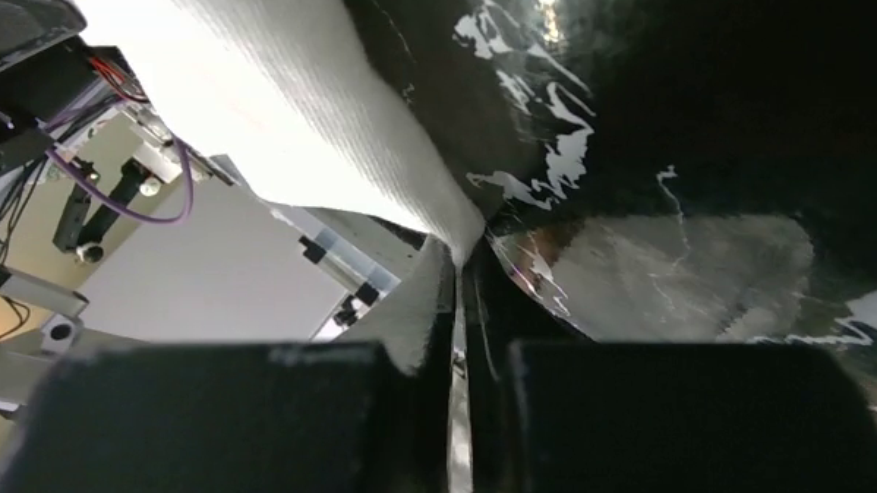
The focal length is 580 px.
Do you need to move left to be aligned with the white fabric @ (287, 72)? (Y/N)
Y
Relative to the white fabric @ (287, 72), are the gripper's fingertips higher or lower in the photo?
lower
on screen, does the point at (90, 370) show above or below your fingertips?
below
